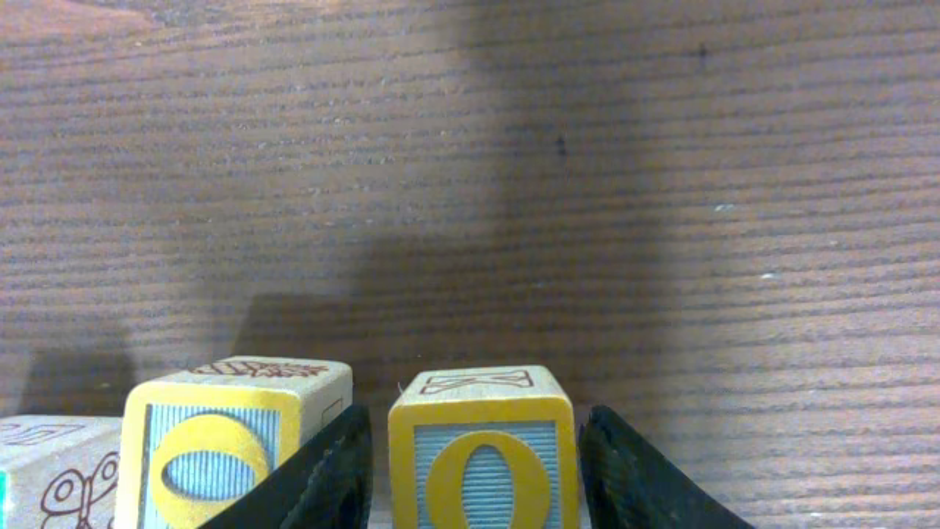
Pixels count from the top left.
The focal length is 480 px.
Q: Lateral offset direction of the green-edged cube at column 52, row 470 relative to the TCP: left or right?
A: left
